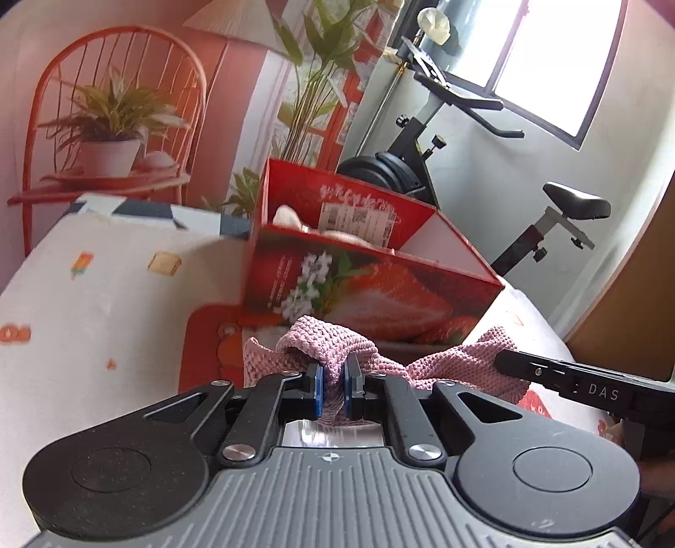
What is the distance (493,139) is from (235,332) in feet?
4.206

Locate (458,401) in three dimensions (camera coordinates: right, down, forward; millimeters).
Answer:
(37, 34, 81)

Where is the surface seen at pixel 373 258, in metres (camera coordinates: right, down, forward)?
(0.041, -0.025, 0.304)

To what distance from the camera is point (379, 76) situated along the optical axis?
1241 millimetres

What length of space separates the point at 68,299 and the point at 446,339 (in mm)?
473

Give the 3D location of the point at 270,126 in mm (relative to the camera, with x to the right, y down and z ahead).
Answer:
(-162, -419, 751)

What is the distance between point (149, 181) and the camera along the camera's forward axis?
0.623 meters

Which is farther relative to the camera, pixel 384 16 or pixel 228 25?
pixel 384 16

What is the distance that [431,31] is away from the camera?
1110 mm

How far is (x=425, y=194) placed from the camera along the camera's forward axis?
1.091m

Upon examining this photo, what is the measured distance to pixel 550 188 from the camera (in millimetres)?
783

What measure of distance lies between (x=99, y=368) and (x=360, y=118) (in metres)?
1.472

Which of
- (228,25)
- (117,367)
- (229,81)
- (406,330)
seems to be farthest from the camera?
(229,81)

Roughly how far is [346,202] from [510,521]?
1.629 ft

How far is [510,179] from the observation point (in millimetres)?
1083

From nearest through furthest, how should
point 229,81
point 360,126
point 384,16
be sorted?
point 229,81, point 384,16, point 360,126

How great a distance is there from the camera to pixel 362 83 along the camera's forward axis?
2.743ft

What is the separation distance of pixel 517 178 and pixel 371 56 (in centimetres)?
73.9

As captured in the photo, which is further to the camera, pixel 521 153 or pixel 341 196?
pixel 521 153

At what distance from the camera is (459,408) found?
7.6 cm

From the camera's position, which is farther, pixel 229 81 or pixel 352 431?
pixel 229 81

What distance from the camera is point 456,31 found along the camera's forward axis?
3.802 ft

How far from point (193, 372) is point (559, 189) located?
103.0 centimetres
